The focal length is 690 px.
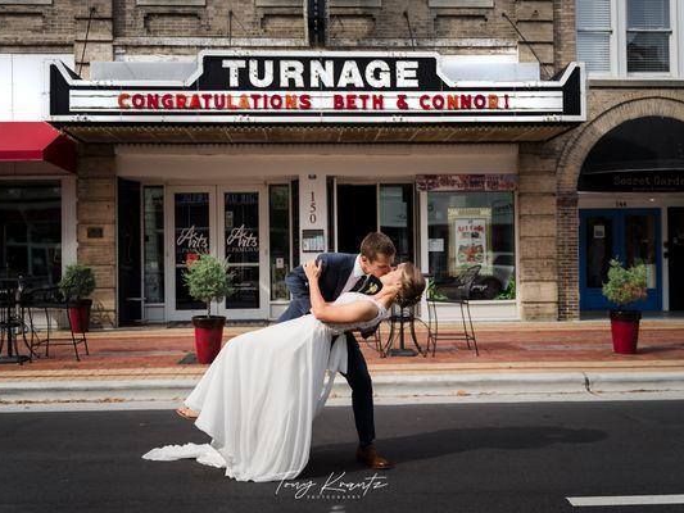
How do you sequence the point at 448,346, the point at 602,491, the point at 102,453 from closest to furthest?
the point at 602,491
the point at 102,453
the point at 448,346

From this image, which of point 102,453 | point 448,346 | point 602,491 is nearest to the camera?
point 602,491

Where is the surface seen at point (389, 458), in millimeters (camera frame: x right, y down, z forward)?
(358, 1525, 5230)

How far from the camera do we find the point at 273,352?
4571 millimetres

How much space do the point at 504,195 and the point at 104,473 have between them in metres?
10.3

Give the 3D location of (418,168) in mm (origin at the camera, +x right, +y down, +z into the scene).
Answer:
(1471, -1681, 13262)

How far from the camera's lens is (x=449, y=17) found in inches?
520

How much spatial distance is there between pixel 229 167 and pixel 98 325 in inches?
150

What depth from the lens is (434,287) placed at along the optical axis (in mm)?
12422

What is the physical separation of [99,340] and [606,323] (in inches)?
355

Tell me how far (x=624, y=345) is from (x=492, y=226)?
4.63m

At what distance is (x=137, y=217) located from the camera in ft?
44.4

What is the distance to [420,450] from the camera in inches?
214

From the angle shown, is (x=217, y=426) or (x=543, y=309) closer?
(x=217, y=426)

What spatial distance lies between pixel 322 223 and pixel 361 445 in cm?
843

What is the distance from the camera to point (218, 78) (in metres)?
11.4

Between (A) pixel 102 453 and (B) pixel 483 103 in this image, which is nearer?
(A) pixel 102 453

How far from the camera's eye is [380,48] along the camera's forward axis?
42.6 feet

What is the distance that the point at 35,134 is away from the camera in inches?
463

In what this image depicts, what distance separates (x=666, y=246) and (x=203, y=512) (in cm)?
1373

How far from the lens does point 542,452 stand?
5.37 meters

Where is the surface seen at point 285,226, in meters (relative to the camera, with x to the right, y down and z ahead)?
(-1.13, -0.60, 13.77)
